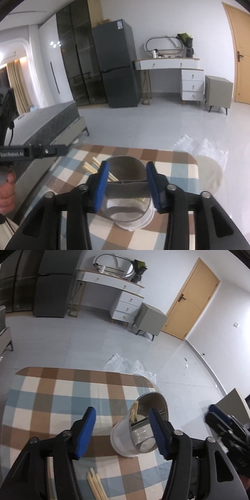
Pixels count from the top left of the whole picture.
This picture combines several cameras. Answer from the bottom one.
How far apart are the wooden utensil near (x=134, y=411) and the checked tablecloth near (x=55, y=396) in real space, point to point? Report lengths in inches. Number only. 10.6
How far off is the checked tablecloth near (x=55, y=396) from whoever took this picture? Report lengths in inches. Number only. 12.7
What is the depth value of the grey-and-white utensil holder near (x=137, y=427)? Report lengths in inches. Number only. 8.5
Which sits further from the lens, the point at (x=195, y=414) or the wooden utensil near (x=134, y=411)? point at (x=195, y=414)
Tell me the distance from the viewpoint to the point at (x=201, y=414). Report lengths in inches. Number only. 43.3
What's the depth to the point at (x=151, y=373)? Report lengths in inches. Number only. 47.9
